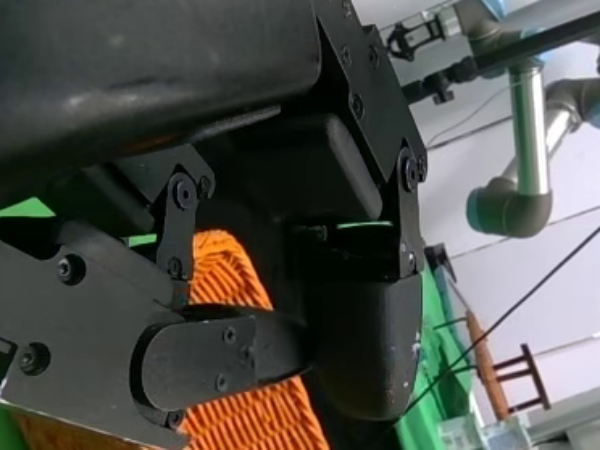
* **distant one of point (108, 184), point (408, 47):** Point (408, 47)
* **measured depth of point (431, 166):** 1.88 meters
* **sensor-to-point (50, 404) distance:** 0.10 meters
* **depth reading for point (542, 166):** 1.38 meters
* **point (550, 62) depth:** 1.62 meters
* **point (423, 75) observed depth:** 1.48 meters
